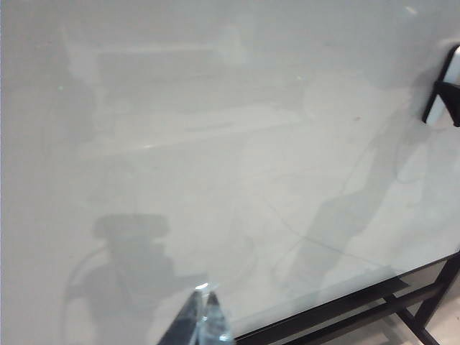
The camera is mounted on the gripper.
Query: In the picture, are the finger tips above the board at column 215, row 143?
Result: no
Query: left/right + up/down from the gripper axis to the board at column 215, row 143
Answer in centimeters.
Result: 1.9 to the left, 8.6 down
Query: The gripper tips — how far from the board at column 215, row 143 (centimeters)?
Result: 32.5
